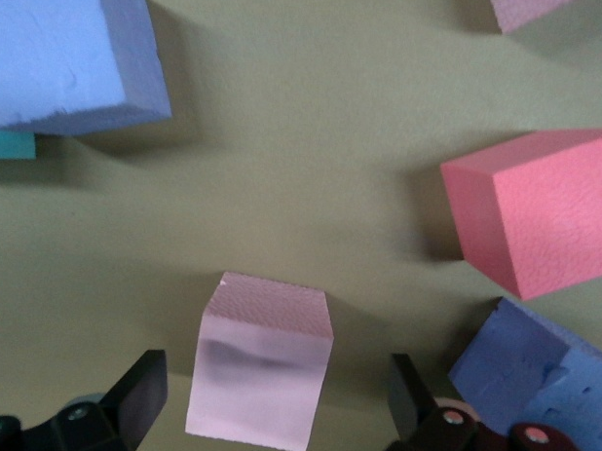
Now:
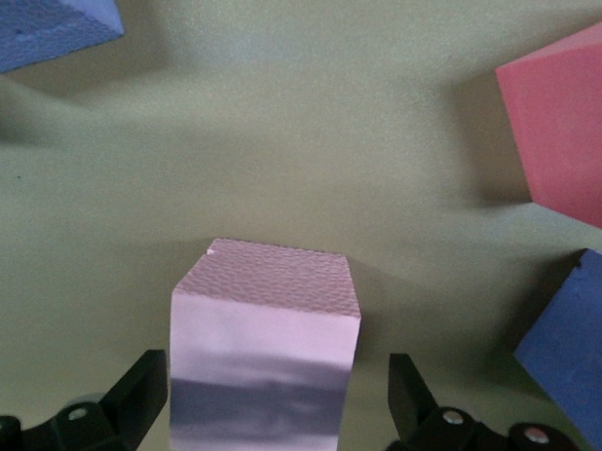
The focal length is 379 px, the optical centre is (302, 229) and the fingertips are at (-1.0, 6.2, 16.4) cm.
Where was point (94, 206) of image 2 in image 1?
[131, 241]
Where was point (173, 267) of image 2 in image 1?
[189, 292]
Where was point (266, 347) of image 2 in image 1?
[265, 358]
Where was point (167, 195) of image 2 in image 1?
[190, 236]
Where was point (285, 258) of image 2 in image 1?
[279, 291]
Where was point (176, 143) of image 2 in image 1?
[202, 198]
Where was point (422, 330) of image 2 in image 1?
[378, 352]
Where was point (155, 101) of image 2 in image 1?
[189, 166]
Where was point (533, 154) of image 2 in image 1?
[463, 227]
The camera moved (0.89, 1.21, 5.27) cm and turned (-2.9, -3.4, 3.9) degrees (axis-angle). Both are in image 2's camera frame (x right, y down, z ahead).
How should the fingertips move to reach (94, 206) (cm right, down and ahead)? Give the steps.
In image 1: (131, 241)
Lens distortion: small
Without the rotation = (131, 241) rotated by (2.9, 3.4, -3.9) degrees = (158, 232)
Parallax in x = 158 − 94 = 64 px
Pixels from centre = 158 − 302 = -144 px
Depth = (focal length × move right − pixels from centre × move ahead) ÷ parallax = (379 × 0.89 − (-144) × 5.27) ÷ 64 = (337.31 − (-758.88)) ÷ 64 = 1096.19 ÷ 64 = 17.1 cm
Right of the camera = (x − centre x) × depth ÷ focal length = (94 − 302) × 17.1 ÷ 379 = -9.4 cm
Down from the camera = (y − centre y) × depth ÷ focal length = (206 − 229) × 17.1 ÷ 379 = -1.0 cm
Offset = (right, down, depth) − fingertips = (-9.4, -1.0, 17.1) − (-1.0, 6.2, 16.4) = (-8.4, -7.2, 0.7) cm
Between the fingers? no
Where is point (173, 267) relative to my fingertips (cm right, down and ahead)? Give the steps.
In image 1: (189, 292)
Lens distortion: small
Without the rotation = (189, 292) rotated by (2.9, 3.4, -3.9) degrees = (218, 278)
Parallax in x = 218 − 173 = 45 px
Pixels from centre = 218 − 302 = -84 px
Depth = (focal length × move right − pixels from centre × move ahead) ÷ parallax = (379 × 0.89 − (-84) × 5.27) ÷ 45 = (337.31 − (-442.68)) ÷ 45 = 779.99 ÷ 45 = 17.3 cm
Right of the camera = (x − centre x) × depth ÷ focal length = (173 − 302) × 17.3 ÷ 379 = -5.9 cm
Down from the camera = (y − centre y) × depth ÷ focal length = (267 − 229) × 17.3 ÷ 379 = 1.7 cm
Offset = (right, down, depth) − fingertips = (-5.9, 1.7, 17.3) − (-1.0, 6.2, 16.4) = (-4.9, -4.5, 0.9) cm
Between the fingers? no
